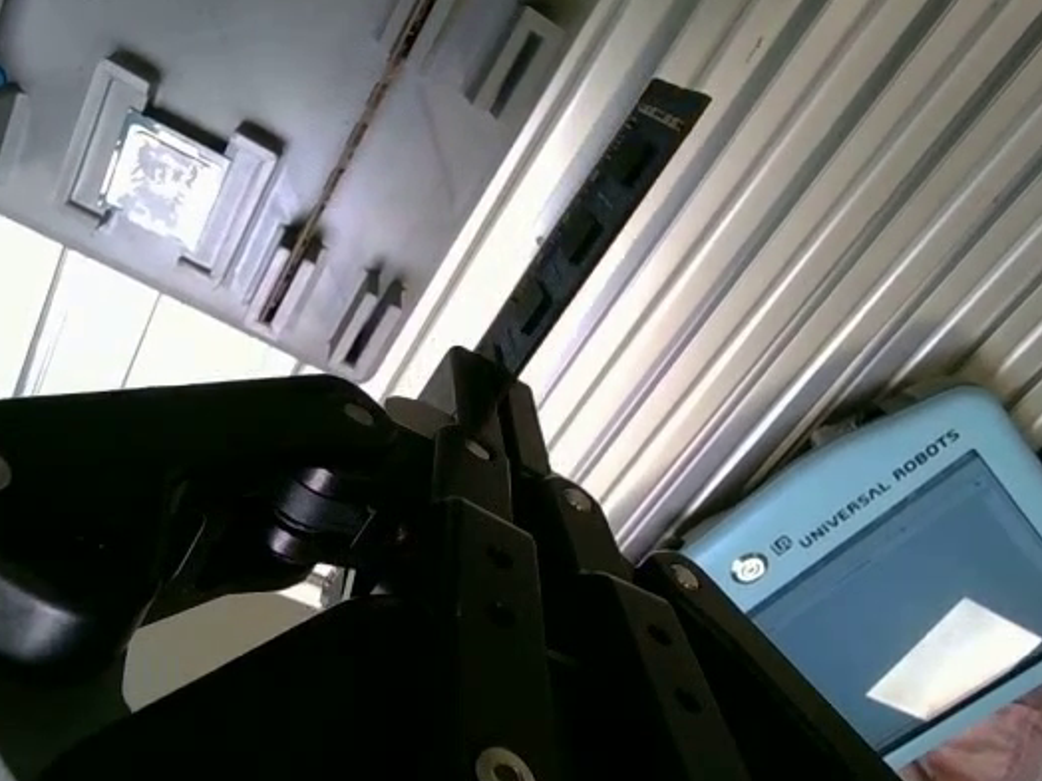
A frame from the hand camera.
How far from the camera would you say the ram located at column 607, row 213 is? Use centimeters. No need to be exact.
14 cm.
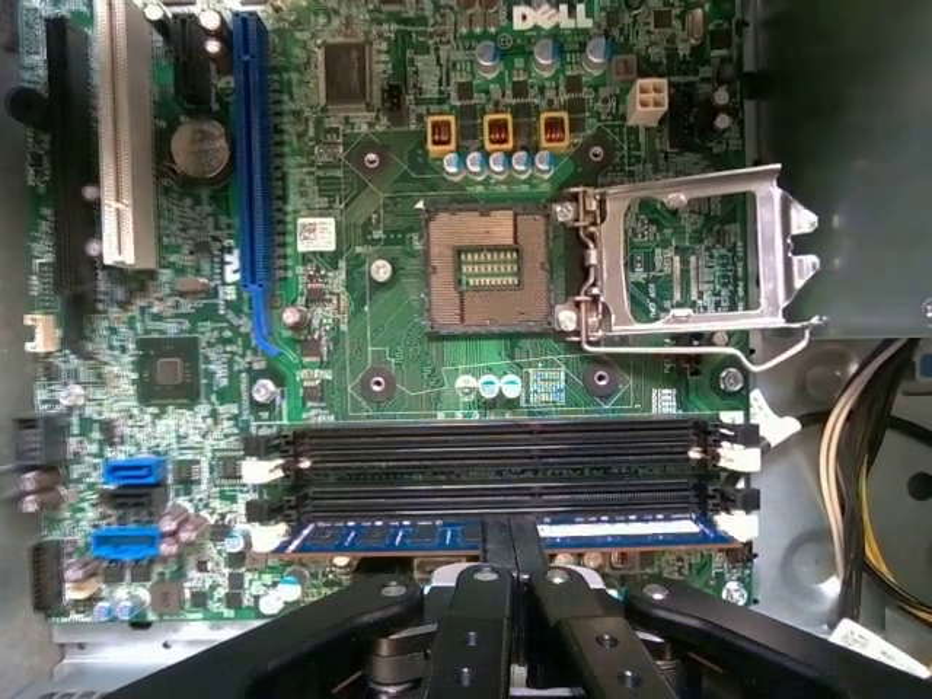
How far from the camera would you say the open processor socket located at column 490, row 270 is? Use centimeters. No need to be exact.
19 cm.
